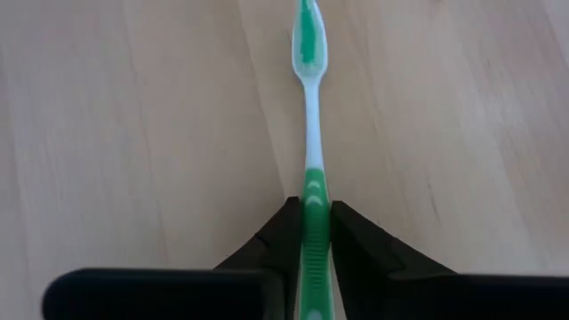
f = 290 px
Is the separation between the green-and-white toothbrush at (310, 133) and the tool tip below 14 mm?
no
